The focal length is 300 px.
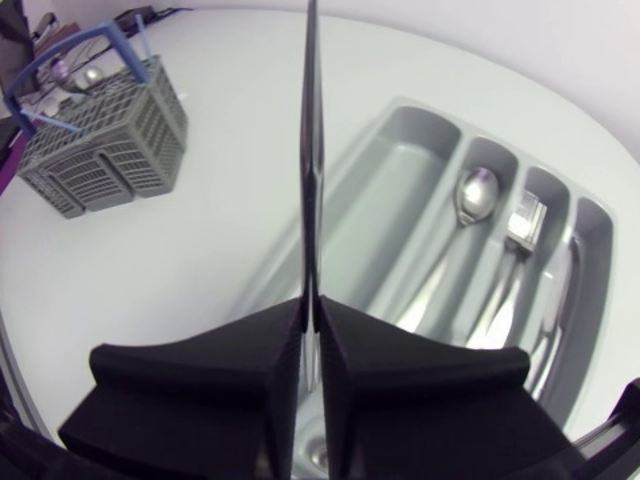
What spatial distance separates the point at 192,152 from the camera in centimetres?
36.7

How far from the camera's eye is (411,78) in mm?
403

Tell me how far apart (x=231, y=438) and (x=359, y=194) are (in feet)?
0.919

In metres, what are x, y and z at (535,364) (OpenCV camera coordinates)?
(0.190, 0.113, 0.202)

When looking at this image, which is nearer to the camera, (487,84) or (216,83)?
(487,84)

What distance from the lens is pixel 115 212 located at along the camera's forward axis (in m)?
0.336

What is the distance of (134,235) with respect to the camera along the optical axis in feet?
1.033

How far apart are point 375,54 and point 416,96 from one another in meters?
0.139

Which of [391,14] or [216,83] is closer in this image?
[216,83]

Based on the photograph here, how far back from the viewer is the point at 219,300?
27.0cm

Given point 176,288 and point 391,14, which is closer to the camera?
point 176,288

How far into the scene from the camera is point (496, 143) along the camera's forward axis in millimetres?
256

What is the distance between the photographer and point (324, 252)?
0.921 feet

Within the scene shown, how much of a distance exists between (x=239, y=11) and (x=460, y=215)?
780 mm

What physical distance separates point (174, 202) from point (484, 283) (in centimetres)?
34.0

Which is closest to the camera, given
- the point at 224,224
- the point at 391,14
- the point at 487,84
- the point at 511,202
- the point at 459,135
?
the point at 511,202

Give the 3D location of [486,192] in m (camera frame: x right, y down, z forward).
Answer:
(0.169, -0.046, 0.273)

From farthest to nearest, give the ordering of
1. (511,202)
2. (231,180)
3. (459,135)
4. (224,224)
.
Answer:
(231,180), (224,224), (459,135), (511,202)

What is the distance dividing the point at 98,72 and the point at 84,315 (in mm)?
330

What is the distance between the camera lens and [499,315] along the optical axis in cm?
23.2

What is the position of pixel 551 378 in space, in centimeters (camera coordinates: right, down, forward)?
(20.6, 12.6, 19.1)

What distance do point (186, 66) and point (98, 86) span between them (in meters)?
0.258

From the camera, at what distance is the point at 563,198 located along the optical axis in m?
0.229
